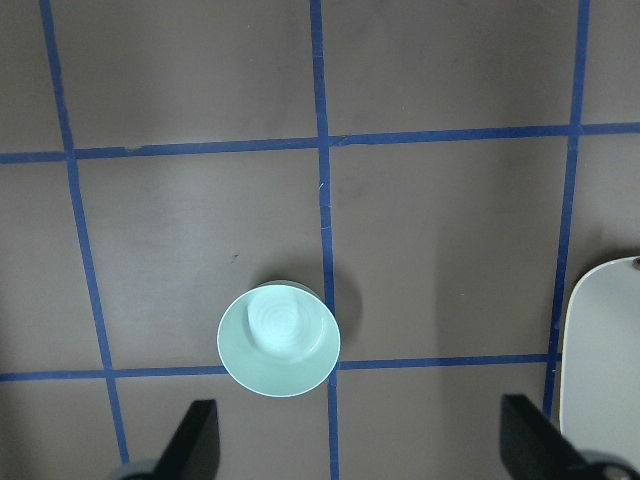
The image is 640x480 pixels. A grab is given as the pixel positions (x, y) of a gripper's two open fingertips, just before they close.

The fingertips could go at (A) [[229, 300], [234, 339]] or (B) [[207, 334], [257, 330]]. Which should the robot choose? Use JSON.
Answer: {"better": "B", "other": "too_narrow"}

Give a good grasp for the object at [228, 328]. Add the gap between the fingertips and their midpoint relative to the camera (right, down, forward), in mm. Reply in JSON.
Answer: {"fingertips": [[213, 321], [251, 328]], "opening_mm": 39, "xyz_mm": [-96, 90, 476]}

